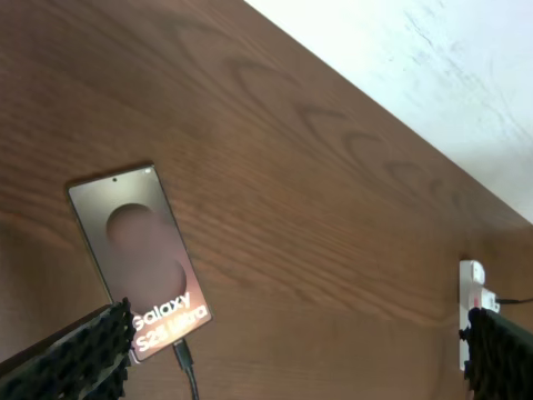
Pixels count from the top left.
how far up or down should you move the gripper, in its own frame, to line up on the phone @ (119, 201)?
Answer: down: 7.0 cm
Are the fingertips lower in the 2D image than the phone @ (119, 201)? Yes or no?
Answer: yes
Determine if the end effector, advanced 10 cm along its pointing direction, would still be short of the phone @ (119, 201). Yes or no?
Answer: yes
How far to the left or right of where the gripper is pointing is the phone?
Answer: left: 16.8 cm
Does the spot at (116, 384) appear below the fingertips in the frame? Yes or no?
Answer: yes
